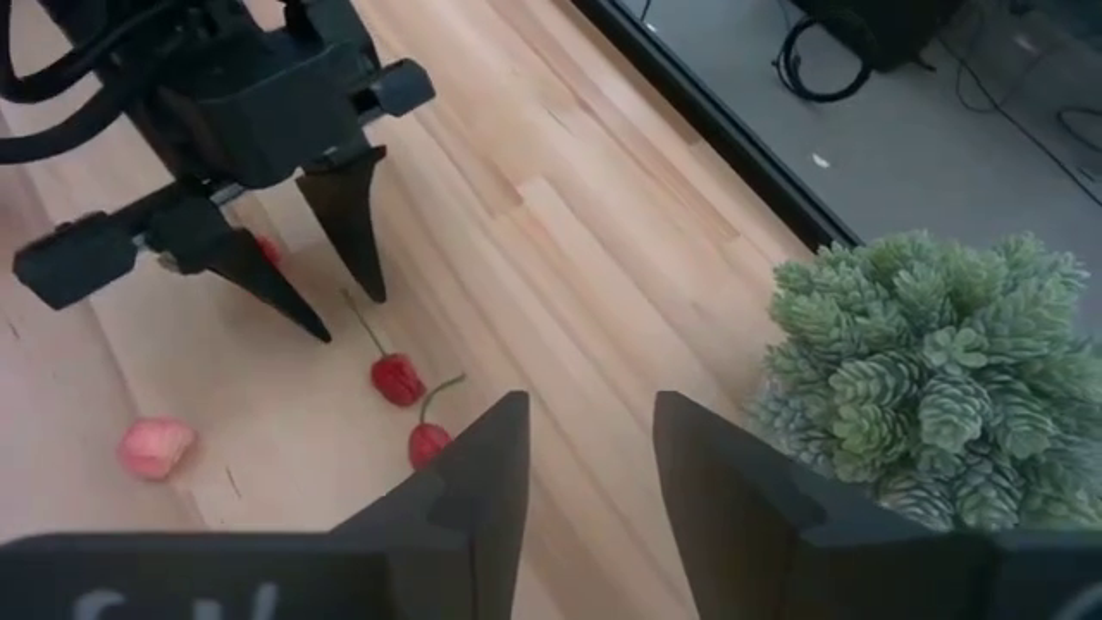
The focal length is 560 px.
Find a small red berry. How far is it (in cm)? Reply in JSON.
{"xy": [431, 431], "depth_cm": 25.9}
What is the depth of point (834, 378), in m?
0.217
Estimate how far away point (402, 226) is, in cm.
32.8
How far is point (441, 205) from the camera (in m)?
0.340
